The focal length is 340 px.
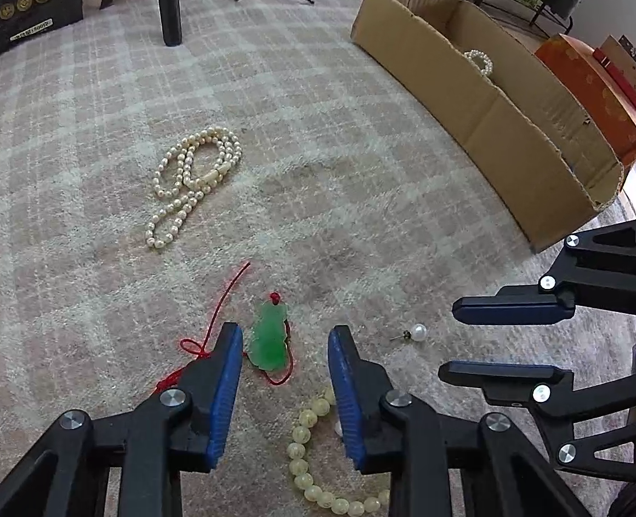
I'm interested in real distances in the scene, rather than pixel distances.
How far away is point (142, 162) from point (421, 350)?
0.590 feet

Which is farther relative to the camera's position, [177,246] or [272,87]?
[272,87]

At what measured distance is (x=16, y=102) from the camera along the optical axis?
0.154 m

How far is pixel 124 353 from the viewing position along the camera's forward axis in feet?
0.408

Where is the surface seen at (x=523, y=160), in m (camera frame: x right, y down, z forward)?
(0.141, -0.064, 0.192)

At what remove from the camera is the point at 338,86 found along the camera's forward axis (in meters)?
0.229

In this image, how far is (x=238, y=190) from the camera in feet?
0.561

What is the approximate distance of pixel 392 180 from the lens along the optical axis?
201 millimetres

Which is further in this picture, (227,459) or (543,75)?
(543,75)

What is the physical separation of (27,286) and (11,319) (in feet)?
0.064

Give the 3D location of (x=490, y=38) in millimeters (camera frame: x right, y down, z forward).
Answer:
(207, -246, 289)

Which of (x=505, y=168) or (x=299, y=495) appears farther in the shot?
(x=505, y=168)

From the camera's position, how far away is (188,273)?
0.481 ft

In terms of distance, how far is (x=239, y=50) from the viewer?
22.3 centimetres

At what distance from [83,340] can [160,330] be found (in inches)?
1.48

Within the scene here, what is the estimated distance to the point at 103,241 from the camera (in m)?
0.141

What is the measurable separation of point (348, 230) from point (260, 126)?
84mm
